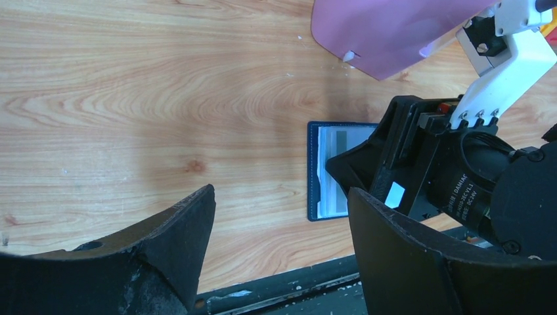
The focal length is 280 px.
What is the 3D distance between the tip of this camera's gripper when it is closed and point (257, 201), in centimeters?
12.7

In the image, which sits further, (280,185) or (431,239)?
(280,185)

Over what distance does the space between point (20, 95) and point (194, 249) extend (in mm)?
189

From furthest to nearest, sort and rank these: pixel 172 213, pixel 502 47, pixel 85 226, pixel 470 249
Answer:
pixel 85 226
pixel 502 47
pixel 172 213
pixel 470 249

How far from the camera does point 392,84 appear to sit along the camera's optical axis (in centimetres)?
33.5

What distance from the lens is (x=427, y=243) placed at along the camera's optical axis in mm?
78

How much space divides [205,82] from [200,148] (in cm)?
5.8

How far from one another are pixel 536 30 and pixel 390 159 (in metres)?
0.112

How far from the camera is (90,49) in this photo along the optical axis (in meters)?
0.212

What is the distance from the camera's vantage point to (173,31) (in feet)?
0.771

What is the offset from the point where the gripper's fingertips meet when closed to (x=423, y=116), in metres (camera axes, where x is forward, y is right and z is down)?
(0.031, 0.090, -0.045)

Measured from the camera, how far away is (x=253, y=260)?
274mm

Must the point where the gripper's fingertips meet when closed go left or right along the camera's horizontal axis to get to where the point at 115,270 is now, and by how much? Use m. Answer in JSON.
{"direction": "left", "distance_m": 0.034}

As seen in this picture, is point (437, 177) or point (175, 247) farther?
point (437, 177)

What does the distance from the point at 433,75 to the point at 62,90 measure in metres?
0.392

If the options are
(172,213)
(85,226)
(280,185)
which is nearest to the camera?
(172,213)

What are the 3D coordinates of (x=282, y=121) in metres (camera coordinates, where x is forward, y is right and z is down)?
(0.279, -0.002, -0.039)

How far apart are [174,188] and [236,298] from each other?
131 millimetres

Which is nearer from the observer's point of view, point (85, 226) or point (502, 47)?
point (502, 47)

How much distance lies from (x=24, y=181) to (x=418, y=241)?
9.95 inches

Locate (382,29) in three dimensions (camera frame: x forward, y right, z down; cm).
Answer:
(24.5, 8.6, -11.3)

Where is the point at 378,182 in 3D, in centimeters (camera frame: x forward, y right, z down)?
(20.9, 7.0, 1.6)

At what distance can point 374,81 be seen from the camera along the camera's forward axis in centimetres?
32.4

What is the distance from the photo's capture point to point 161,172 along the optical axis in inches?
9.30

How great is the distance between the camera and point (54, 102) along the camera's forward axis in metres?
0.204

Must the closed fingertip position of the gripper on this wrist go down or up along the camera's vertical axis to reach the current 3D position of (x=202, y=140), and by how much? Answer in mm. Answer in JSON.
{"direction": "up", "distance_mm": 35}

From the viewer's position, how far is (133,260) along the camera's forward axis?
0.218 ft
